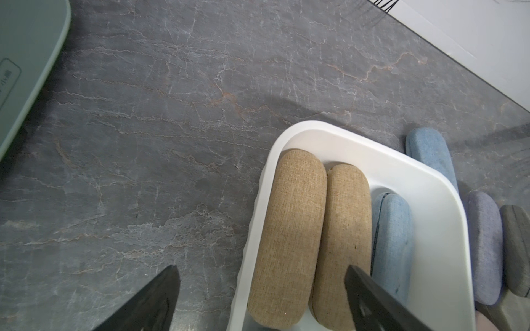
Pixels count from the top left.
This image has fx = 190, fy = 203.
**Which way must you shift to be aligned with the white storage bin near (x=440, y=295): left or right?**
right

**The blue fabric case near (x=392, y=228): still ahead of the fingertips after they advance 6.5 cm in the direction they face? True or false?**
true

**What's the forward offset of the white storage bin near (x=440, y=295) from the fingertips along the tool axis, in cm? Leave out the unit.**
6.3

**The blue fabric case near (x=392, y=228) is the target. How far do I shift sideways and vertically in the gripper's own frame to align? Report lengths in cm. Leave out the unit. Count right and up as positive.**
[15.3, -7.2]

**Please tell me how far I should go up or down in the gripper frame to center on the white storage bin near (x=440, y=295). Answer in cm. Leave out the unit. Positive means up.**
-12.9

